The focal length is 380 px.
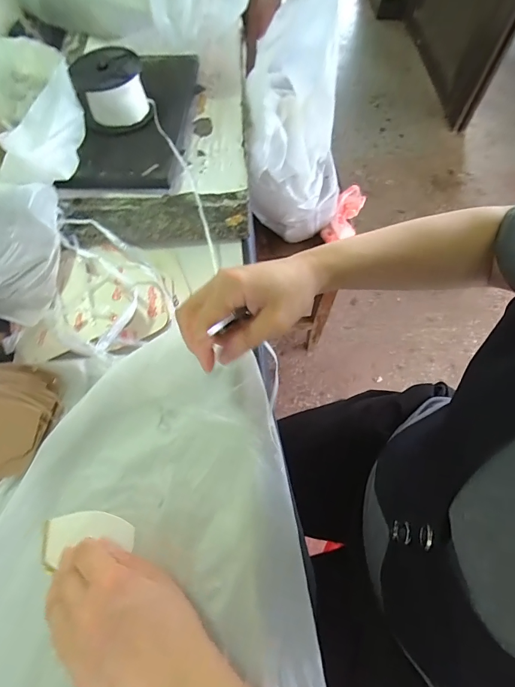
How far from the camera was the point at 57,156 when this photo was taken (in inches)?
16.77

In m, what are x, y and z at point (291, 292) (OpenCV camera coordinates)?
(0.027, -0.041, 0.304)

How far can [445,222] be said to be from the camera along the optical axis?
14.06 inches

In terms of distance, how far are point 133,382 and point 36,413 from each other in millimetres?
89

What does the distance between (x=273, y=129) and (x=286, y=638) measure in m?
0.617

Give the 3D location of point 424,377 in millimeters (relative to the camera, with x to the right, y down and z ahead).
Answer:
(528, 109, 1211)

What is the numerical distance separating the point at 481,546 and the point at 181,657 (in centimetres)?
19.9

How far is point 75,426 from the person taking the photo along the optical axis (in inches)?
13.90

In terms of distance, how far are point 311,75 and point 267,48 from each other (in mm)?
97

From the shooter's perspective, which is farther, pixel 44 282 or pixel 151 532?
pixel 44 282

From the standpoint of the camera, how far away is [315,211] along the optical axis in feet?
2.391

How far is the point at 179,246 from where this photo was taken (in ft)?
1.580

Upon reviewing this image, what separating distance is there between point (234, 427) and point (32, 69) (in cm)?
57.9

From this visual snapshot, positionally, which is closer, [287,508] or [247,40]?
[287,508]

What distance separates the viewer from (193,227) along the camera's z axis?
1.552 feet

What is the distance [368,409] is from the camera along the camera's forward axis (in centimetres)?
51.5

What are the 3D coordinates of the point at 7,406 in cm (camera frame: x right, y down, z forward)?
(-22.2, 5.6, 34.1)

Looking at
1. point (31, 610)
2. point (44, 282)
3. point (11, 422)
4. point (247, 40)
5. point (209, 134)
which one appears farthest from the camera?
point (247, 40)

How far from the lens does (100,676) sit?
9.36 inches

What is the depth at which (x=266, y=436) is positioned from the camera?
0.359 m

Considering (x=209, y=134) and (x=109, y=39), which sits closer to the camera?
(x=209, y=134)

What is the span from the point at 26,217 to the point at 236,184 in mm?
249

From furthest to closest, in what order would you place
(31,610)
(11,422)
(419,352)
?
1. (419,352)
2. (11,422)
3. (31,610)
